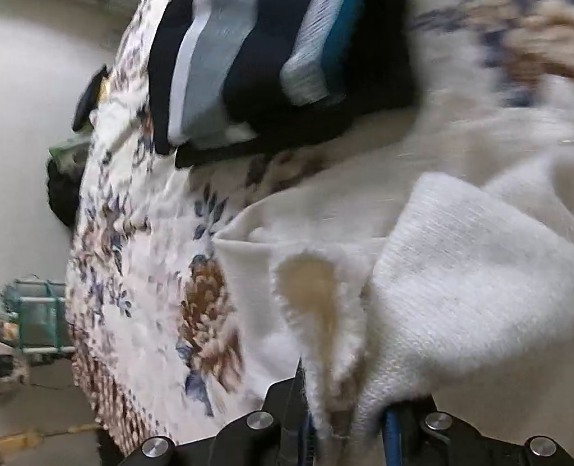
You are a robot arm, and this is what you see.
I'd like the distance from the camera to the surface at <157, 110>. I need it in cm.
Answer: around 39.5 cm
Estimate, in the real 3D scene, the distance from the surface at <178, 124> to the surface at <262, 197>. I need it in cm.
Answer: around 12.2 cm
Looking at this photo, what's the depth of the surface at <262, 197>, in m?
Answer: around 0.353 m
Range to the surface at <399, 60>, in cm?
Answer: around 24.1 cm
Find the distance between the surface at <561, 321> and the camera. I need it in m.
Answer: around 0.078 m
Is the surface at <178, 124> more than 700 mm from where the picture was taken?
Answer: no
